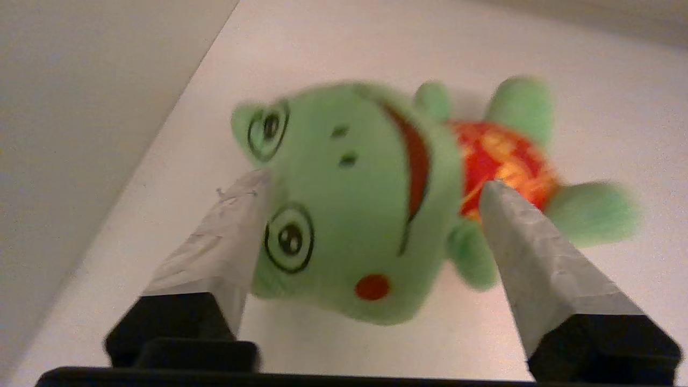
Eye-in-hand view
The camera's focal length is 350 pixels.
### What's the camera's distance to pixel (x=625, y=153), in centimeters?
25.9

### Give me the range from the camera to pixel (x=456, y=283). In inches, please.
7.8

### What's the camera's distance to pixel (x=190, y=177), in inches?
8.3

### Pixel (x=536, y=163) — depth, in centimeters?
18.0

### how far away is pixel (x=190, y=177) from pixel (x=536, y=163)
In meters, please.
0.196

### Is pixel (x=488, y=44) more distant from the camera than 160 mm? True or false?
True

